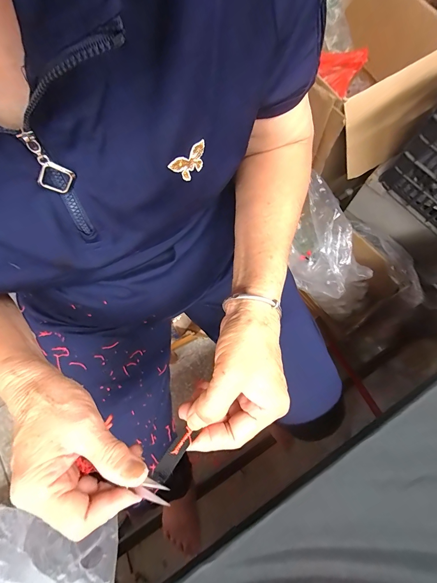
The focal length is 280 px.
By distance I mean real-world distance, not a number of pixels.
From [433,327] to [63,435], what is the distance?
905 mm

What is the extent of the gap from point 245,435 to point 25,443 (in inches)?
6.15

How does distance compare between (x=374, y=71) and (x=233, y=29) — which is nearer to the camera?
(x=233, y=29)

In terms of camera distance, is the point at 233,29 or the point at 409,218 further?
the point at 409,218

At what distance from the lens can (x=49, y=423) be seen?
0.200 metres

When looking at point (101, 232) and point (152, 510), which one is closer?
point (101, 232)

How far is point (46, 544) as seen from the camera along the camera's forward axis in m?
0.299

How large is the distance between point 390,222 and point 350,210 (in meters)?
0.144

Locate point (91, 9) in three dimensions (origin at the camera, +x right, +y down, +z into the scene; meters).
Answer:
(-0.051, -0.114, 0.113)

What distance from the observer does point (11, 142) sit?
16.9 cm

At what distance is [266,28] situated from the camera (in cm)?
16.7

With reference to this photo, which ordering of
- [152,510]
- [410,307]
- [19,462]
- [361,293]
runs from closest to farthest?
[19,462] < [152,510] < [410,307] < [361,293]

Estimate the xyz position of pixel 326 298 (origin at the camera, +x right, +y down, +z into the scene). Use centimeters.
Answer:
(33.2, 2.2, 85.8)

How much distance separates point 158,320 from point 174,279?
0.243 ft

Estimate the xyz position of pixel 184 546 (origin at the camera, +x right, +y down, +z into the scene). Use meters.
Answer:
(-0.082, 0.618, 0.677)

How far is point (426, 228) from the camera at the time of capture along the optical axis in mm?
711

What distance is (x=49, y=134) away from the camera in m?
0.167

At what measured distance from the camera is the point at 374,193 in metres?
0.788

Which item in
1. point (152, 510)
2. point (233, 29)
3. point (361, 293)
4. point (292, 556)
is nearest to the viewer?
point (233, 29)

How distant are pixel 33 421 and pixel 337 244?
2.526 ft

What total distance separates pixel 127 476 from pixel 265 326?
0.144 m

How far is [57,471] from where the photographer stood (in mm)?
190

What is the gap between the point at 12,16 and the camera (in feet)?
0.433
